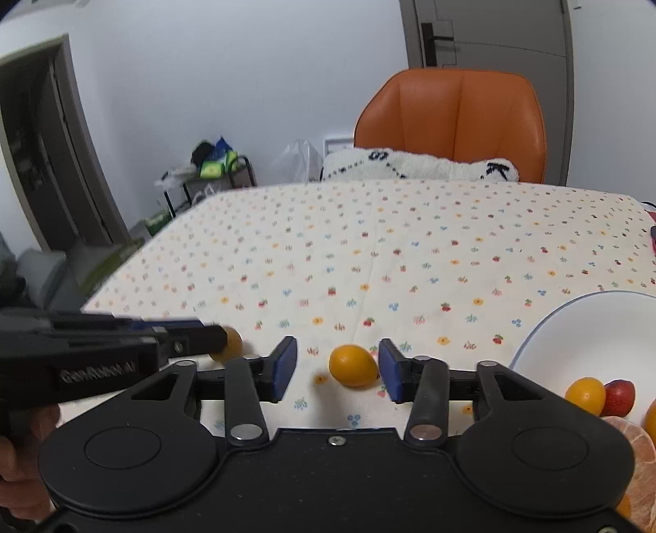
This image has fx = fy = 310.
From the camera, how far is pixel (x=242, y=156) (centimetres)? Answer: 171.6
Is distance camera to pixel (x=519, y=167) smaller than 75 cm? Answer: yes
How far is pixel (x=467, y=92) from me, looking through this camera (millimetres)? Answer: 579
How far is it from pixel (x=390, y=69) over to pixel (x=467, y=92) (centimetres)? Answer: 91.9
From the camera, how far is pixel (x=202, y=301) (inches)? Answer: 10.1
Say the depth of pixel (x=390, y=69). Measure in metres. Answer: 1.278
